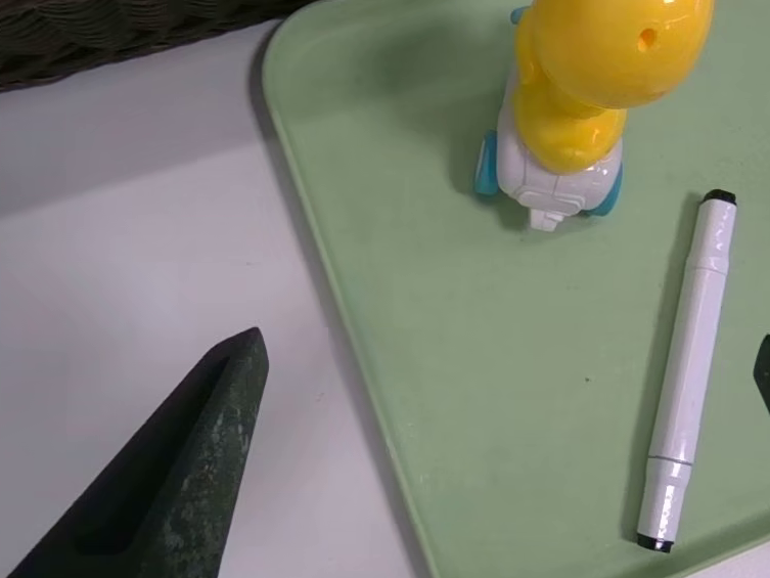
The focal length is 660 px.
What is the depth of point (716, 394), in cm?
28.4
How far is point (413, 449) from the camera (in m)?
0.267
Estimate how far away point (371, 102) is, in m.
0.279
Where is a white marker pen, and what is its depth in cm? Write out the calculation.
Location: (691, 368)
Edge pixels: (652, 549), (724, 192)
Size in the image = √((724 − 652)² + (549 − 192)²) = 364 px
Physical size ≈ 15.2 cm
Distance = focal length × physical size / size in the image = 660 × 15.2 / 364 = 27.6 cm
